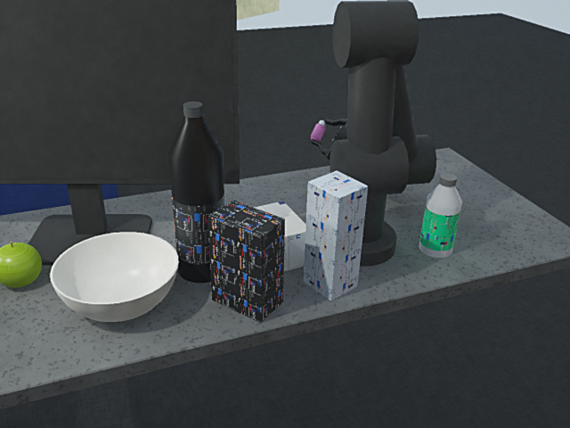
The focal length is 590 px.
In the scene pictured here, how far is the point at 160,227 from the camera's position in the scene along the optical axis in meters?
1.184

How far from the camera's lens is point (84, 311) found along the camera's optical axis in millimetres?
873

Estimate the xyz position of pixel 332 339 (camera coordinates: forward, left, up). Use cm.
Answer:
(186.1, -15.1, -39.7)

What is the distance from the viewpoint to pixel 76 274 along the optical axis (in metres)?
0.980

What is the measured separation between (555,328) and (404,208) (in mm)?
986

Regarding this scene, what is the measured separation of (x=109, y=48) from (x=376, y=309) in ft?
2.031

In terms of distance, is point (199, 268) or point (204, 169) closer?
point (204, 169)

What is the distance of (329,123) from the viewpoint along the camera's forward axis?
1374 millimetres

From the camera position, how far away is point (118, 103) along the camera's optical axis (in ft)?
3.279

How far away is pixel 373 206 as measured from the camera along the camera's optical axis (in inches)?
41.36

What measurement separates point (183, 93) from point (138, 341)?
0.415 metres

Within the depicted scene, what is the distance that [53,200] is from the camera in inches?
79.89

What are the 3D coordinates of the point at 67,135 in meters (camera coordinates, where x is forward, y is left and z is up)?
(1.024, 0.380, 0.138)

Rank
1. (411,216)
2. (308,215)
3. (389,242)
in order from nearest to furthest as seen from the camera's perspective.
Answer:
(308,215)
(389,242)
(411,216)

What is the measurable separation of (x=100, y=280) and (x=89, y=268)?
2.7 centimetres

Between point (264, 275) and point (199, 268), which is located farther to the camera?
point (199, 268)

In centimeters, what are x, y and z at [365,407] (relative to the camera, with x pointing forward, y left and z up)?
(162.7, -22.4, -53.5)

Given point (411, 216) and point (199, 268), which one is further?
point (411, 216)

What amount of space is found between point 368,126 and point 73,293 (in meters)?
0.559

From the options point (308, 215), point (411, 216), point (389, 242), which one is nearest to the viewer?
point (308, 215)

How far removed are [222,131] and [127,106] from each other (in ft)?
0.543

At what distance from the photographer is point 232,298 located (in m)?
0.954

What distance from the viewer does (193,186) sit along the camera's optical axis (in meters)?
0.933
